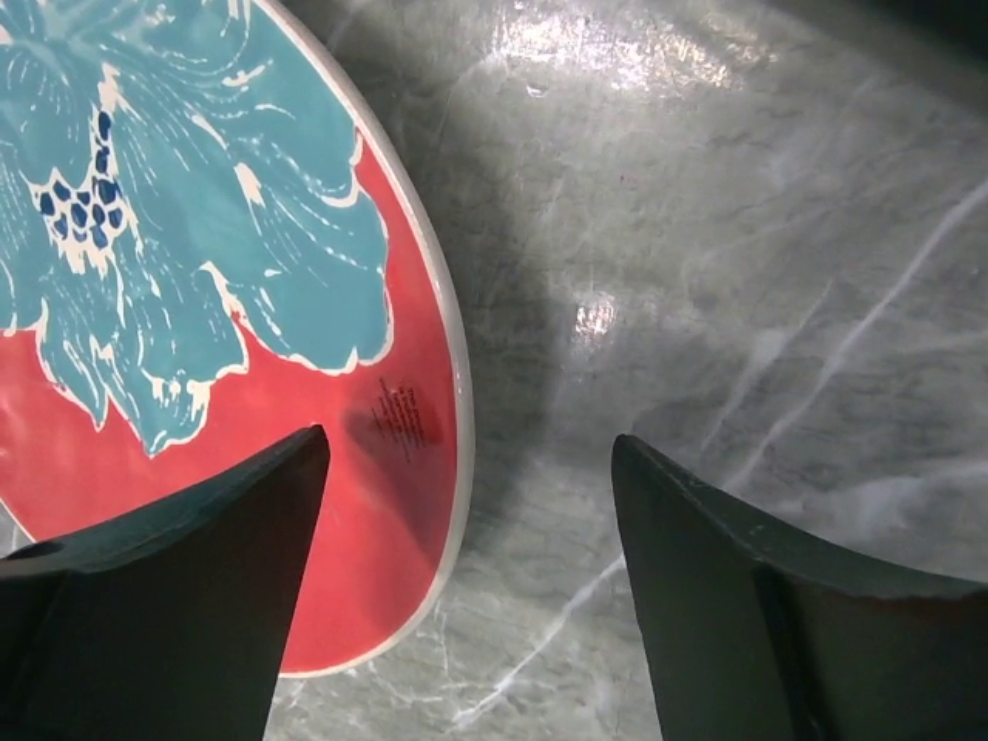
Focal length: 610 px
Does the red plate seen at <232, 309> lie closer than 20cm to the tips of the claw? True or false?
True
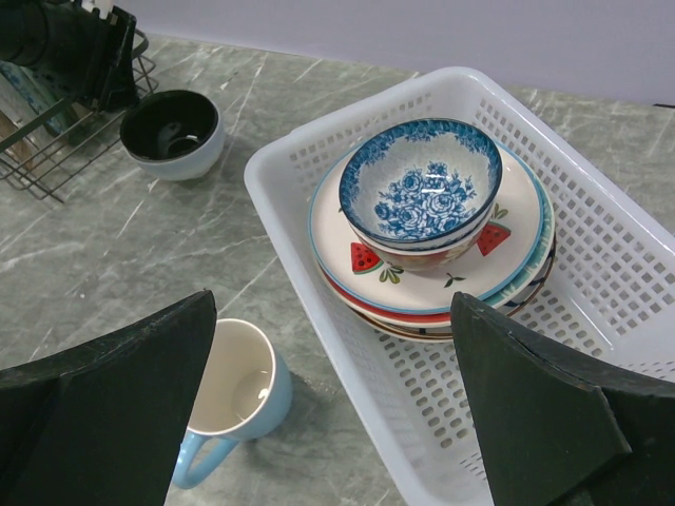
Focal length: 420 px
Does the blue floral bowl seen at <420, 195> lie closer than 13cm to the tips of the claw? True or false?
False
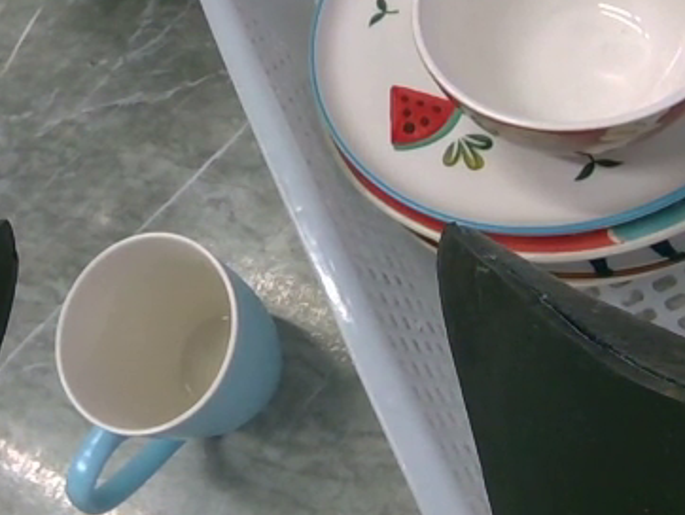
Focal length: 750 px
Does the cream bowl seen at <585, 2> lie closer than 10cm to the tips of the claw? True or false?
False
